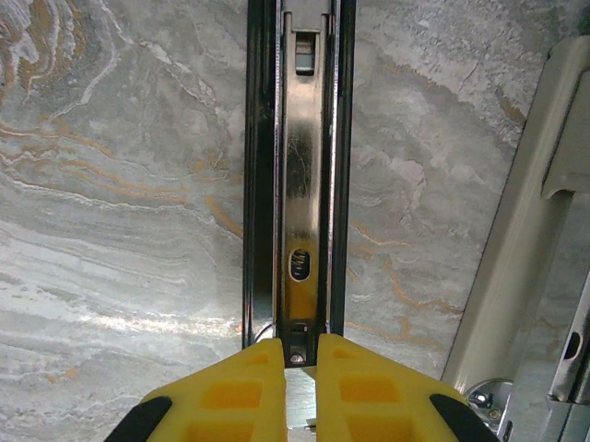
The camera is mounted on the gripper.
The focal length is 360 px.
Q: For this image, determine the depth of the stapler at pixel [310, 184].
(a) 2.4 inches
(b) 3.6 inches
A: (b)
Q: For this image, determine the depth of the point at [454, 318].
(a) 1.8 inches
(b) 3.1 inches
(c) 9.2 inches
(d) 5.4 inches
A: (d)
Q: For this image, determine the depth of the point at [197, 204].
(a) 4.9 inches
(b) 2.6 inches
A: (a)
